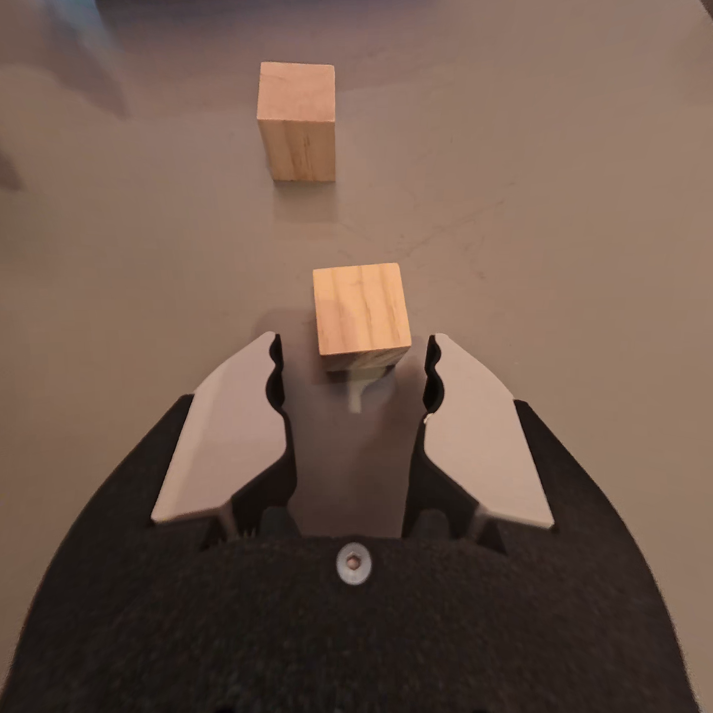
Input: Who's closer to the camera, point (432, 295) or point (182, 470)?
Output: point (182, 470)
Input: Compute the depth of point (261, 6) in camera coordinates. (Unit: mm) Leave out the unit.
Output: 220
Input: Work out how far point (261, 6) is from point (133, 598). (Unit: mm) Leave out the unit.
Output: 344
